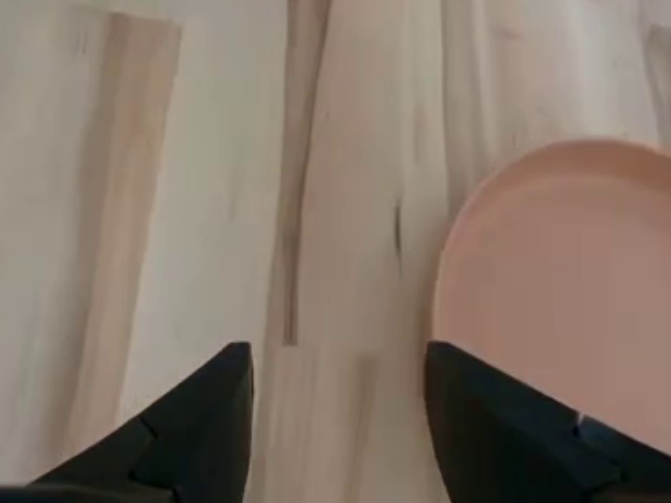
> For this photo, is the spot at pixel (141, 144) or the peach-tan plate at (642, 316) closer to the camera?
I'd say the spot at pixel (141, 144).
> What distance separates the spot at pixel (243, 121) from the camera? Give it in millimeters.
Roughly 228 mm from the viewpoint.
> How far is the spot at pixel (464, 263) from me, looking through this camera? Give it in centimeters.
Close to 23.1 cm.
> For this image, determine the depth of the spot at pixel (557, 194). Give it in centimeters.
Around 25.8 cm.
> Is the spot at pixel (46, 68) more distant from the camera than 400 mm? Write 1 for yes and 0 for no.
0
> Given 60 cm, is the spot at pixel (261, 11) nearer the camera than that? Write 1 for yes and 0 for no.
1
